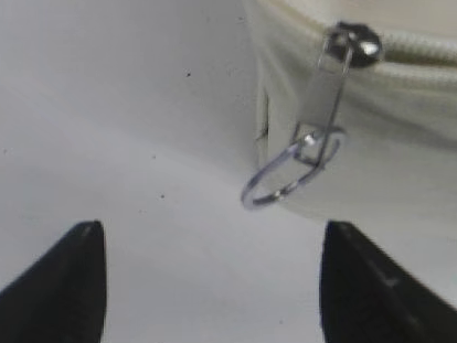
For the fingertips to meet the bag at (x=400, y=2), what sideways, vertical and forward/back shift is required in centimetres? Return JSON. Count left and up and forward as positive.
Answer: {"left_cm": -4.3, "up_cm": 5.2, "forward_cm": 2.2}
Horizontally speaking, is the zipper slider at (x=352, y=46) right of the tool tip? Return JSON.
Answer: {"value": true}
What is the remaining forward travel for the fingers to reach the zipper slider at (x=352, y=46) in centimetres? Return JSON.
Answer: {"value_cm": 1.1}
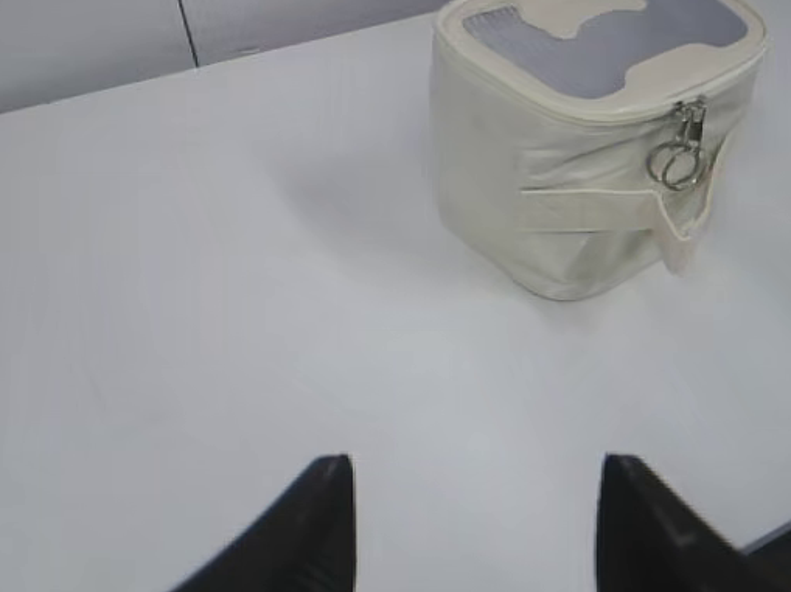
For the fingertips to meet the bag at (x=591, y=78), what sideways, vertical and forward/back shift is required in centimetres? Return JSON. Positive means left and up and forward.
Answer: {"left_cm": -6.7, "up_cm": 3.7, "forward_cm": 32.6}
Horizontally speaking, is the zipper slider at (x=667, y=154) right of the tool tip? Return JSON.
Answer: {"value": true}
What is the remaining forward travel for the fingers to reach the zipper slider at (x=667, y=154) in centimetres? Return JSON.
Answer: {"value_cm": 32.4}
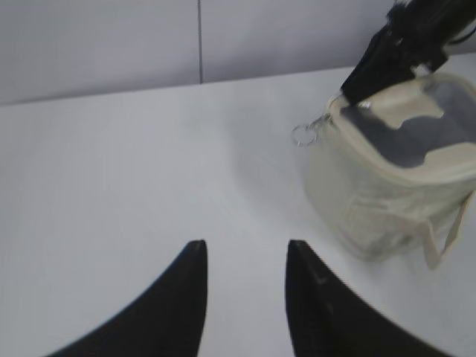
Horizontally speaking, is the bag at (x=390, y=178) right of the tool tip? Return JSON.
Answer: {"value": true}
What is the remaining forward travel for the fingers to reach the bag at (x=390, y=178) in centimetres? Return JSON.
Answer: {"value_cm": 22.1}
